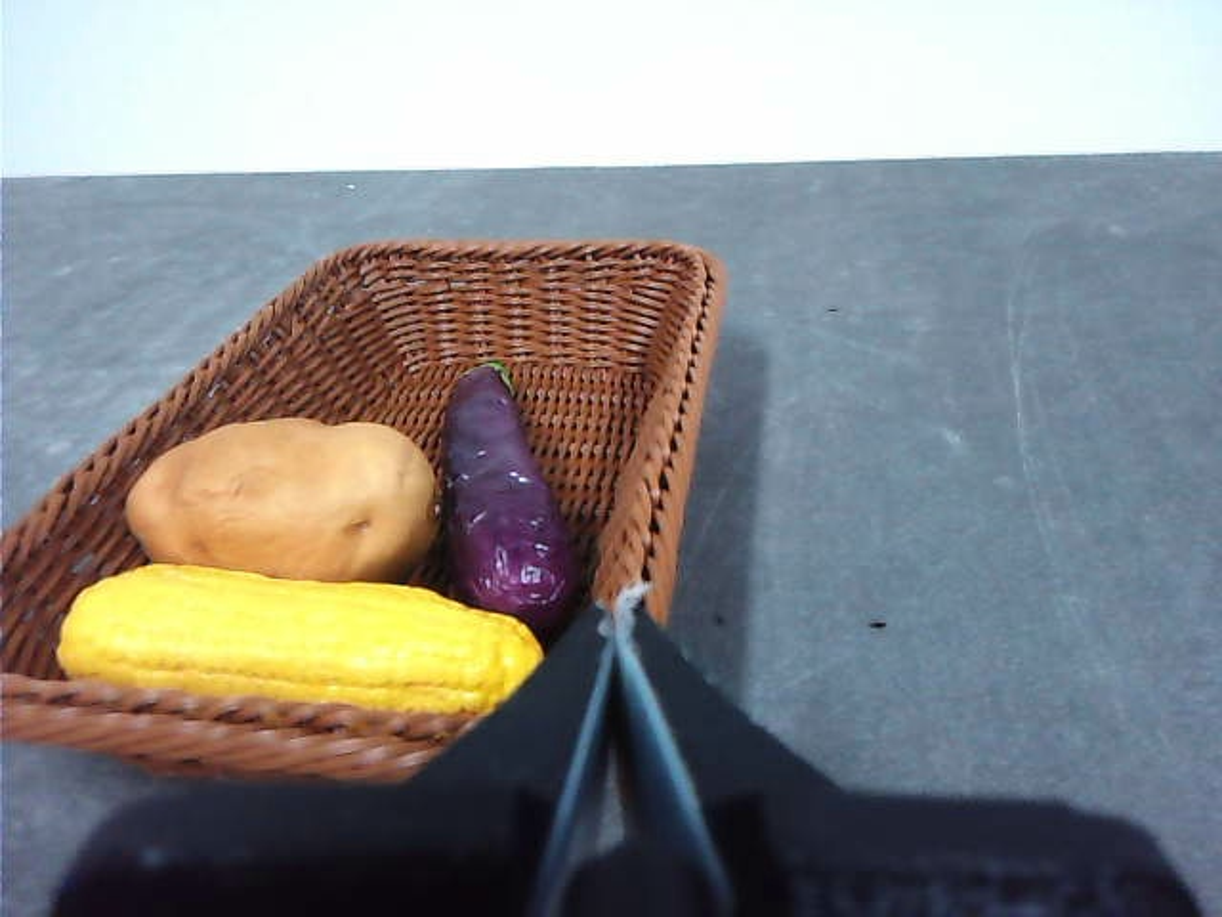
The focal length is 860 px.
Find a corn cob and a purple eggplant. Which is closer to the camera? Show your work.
Corn cob: at (296, 640), depth ≈ 22.5 cm
Purple eggplant: at (506, 509), depth ≈ 26.0 cm
Compare the depths: 22.5 < 26.0
Closer to the camera: corn cob
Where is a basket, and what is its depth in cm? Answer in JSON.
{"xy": [575, 325], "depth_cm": 41.1}
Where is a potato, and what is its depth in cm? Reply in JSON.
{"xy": [283, 497], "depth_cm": 24.9}
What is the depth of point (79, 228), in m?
0.65
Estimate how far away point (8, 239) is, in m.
0.64
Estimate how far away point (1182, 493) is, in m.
0.33
